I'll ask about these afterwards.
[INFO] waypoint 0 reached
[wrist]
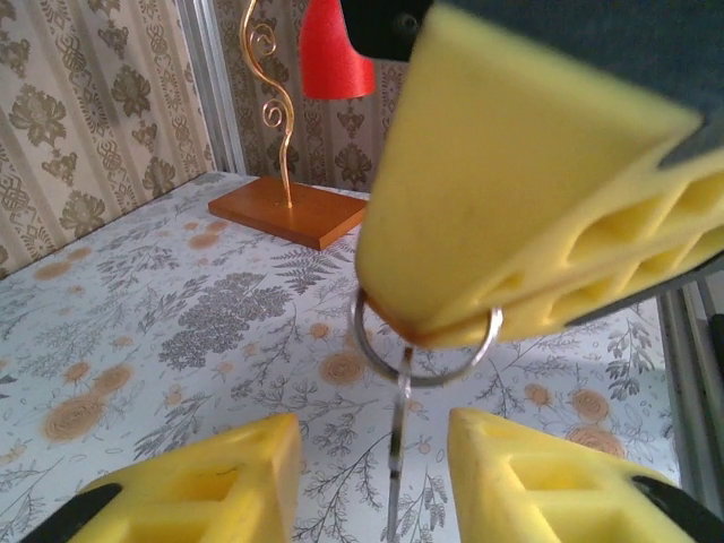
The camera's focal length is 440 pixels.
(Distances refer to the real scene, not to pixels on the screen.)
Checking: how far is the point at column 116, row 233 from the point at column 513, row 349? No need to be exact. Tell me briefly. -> Roughly 546 mm.
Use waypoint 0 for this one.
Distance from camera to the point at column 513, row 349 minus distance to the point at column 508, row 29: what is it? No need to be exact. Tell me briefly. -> 345 mm behind.
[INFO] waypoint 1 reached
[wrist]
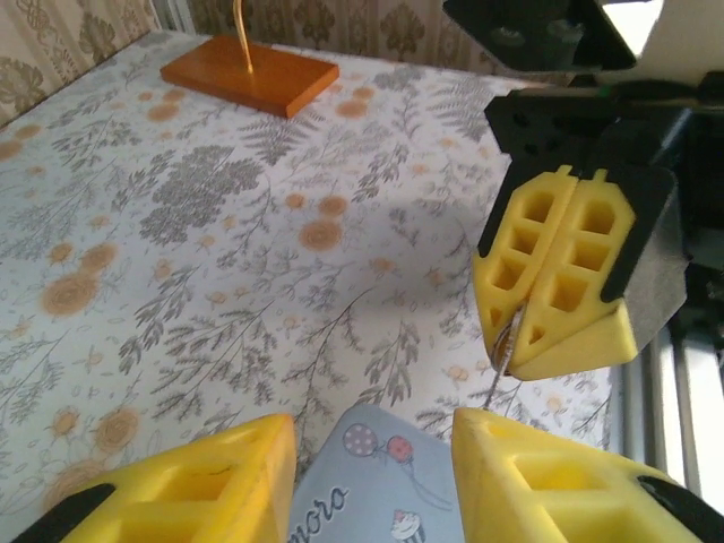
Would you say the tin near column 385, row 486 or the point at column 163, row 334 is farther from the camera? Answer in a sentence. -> The point at column 163, row 334 is further.
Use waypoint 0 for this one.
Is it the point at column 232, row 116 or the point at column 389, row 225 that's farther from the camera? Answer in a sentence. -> It's the point at column 232, row 116.
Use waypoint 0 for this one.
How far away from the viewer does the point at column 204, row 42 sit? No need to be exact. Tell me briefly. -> Estimated at 718 mm.
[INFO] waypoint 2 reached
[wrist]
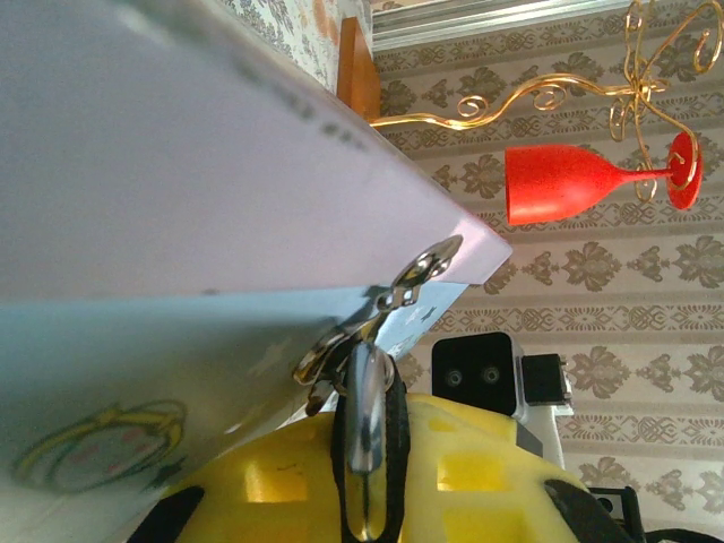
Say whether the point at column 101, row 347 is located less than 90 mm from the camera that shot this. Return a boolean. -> True
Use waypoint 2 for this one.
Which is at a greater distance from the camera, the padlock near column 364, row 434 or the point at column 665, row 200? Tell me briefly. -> The point at column 665, row 200, I'd say.
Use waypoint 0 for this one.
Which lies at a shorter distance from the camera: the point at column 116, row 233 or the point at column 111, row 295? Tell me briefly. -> The point at column 111, row 295, it seems.
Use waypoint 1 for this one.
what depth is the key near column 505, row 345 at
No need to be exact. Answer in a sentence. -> I'd say 138 mm.
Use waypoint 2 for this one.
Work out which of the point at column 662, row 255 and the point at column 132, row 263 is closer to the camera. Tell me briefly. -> Looks like the point at column 132, row 263.
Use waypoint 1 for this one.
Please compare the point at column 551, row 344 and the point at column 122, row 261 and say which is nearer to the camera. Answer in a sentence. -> That's the point at column 551, row 344.
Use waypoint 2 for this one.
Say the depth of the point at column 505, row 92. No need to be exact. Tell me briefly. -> 664 mm or so.
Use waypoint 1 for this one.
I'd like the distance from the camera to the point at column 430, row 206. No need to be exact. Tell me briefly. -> Around 431 mm.
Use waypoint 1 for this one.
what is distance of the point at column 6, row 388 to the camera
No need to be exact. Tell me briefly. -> Looks like 318 mm.
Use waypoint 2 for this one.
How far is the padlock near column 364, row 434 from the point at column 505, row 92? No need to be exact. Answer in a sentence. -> It's about 698 mm.
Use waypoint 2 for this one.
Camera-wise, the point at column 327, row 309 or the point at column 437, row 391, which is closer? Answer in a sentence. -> The point at column 327, row 309 is in front.
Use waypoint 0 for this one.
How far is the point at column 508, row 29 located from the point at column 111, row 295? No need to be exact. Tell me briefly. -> Approximately 534 mm.
